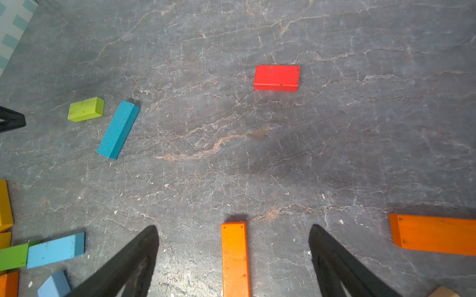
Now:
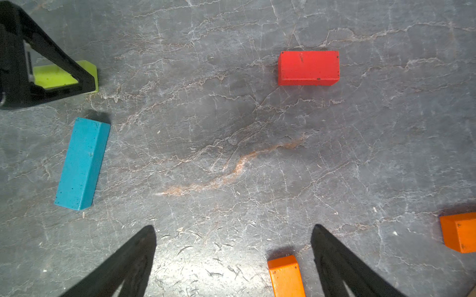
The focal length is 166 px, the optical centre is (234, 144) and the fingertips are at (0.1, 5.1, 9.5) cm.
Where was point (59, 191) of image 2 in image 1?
[101, 144]
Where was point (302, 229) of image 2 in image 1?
[256, 202]
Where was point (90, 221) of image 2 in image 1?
[113, 169]
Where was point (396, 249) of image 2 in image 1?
[340, 237]
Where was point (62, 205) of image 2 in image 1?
[100, 153]
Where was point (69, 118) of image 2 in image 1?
[118, 102]
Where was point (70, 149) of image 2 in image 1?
[113, 119]
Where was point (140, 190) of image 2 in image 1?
[147, 153]
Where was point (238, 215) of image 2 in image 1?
[209, 182]
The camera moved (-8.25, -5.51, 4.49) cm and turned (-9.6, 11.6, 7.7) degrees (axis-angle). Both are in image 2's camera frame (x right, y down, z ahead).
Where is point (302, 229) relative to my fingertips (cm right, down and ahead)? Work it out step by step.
Same point in image 1: (256, 202)
Lens distortion: small
Corrected for the turn = (256, 202) rotated by (9.6, -11.6, -7.7) degrees = (227, 171)
Shift in x = 227 - 302 = -75 px
Pixels from centre = 227 - 234 = -7 px
Depth = (focal length * move right - pixels from centre * move ahead) / shift = (166 * (-8.25) - (-7) * 4.49) / (-75) = (-1369.5 - (-31.43)) / (-75) = -1338.07 / (-75) = 17.8 cm
Right of the camera ≈ 7.4 cm
Down from the camera ≈ 8.6 cm
From the fingertips = (right, down, depth) - fingertips = (7.4, 8.6, 17.8) - (0.1, 5.1, 9.5) = (7.3, 3.5, 8.3) cm
Between the fingers? no
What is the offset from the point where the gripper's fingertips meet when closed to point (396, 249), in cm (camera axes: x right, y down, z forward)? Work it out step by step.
Same point in image 1: (340, 237)
Lens distortion: small
Corrected for the turn = (340, 237) rotated by (9.6, -11.6, -7.7) degrees = (300, 186)
Shift in x = 300 - 396 = -96 px
Pixels from centre = 300 - 234 = 66 px
Depth = (focal length * move right - pixels from centre * move ahead) / shift = (166 * (-8.25) - 66 * 4.49) / (-96) = (-1369.5 - 296.34) / (-96) = -1665.84 / (-96) = 17.4 cm
Right of the camera ≈ 17.0 cm
Down from the camera ≈ 10.4 cm
From the fingertips = (right, down, depth) - fingertips = (17.0, 10.4, 17.4) - (0.1, 5.1, 9.5) = (16.9, 5.3, 7.9) cm
Between the fingers? no
